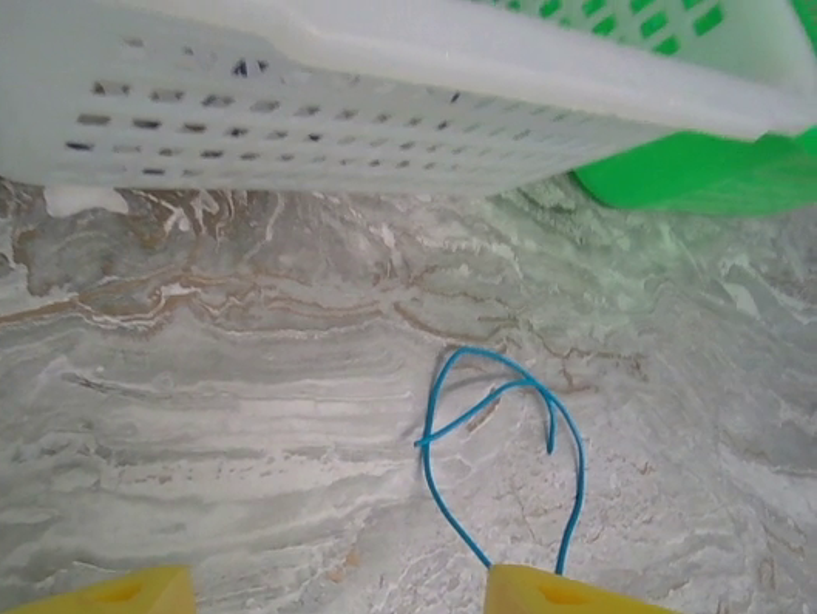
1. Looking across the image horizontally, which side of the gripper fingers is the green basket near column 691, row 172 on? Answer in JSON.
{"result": "right"}
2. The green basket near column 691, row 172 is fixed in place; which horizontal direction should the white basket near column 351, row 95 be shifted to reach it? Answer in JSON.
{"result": "right"}
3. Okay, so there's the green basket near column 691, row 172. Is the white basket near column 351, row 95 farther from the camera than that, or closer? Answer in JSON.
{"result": "closer"}
